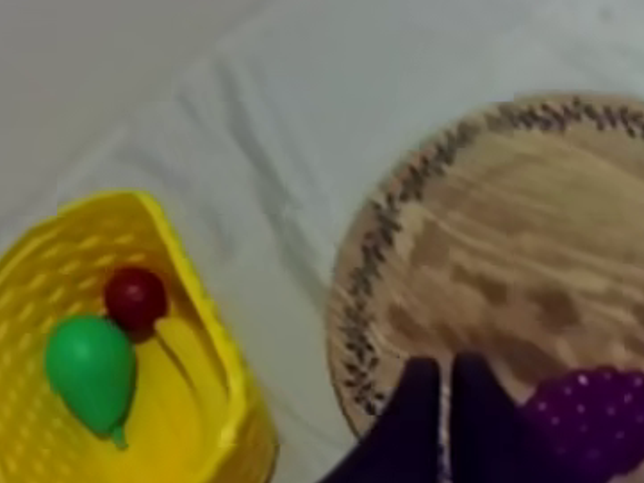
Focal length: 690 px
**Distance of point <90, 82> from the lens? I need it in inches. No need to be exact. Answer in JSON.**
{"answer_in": 24}

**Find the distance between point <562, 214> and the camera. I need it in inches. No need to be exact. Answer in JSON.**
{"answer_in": 19}

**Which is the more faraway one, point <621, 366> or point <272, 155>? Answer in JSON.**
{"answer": "point <272, 155>"}

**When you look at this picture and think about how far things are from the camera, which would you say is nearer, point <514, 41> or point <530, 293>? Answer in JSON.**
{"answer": "point <530, 293>"}

